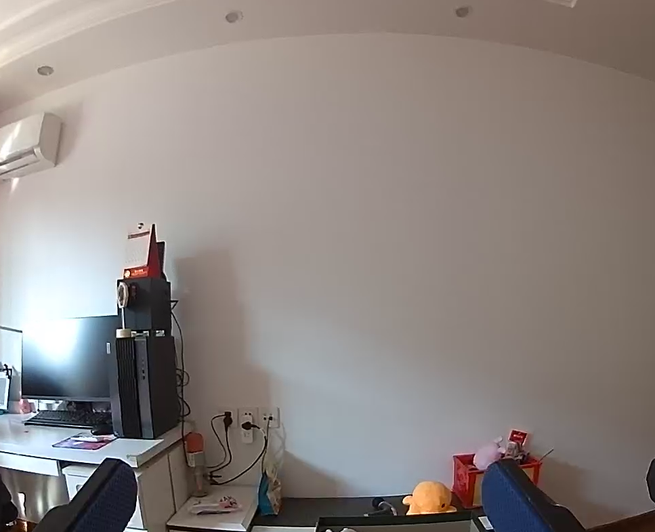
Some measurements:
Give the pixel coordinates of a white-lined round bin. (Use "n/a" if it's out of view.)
n/a

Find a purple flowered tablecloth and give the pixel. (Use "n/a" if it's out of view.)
n/a

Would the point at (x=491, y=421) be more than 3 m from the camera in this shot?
No.

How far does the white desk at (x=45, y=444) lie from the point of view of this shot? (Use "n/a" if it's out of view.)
About 1.12 m.

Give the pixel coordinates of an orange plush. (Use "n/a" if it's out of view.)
(x=428, y=499)

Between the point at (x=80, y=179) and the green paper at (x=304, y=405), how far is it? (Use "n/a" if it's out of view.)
n/a

